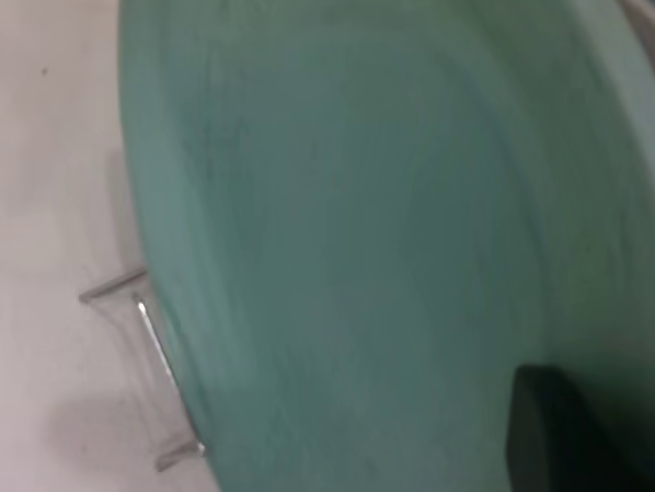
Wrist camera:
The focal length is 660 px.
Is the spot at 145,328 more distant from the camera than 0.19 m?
yes

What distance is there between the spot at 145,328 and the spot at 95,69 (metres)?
0.132 m

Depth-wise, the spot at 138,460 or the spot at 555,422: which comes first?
the spot at 555,422

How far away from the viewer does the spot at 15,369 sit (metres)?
0.294 m

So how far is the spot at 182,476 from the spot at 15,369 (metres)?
0.090 m

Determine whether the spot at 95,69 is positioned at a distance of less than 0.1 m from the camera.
no

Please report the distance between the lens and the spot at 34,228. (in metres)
0.309 m

